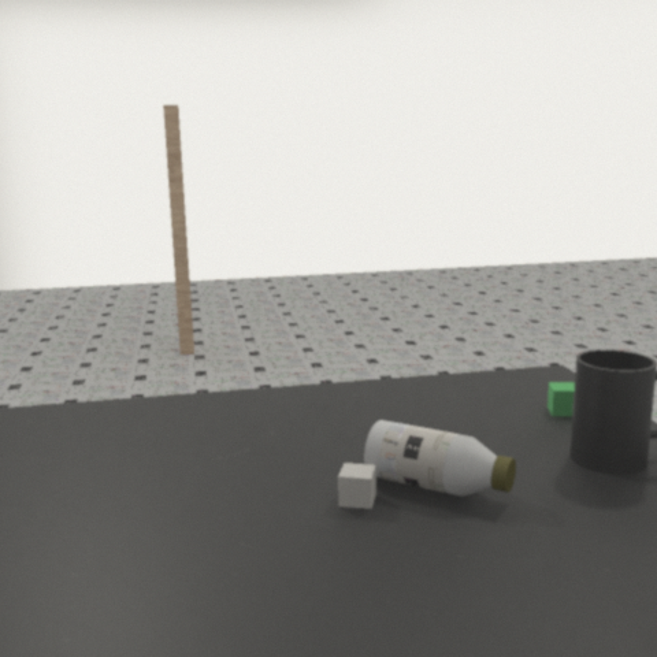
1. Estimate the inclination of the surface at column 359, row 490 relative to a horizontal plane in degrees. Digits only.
90
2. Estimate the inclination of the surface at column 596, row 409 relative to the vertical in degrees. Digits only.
0
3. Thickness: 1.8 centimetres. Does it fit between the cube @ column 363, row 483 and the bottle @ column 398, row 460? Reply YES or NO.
NO
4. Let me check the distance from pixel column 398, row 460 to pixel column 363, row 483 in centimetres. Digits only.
4.5
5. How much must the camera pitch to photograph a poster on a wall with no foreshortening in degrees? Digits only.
14
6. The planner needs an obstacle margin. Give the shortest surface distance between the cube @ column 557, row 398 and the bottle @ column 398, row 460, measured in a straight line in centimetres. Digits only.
20.3
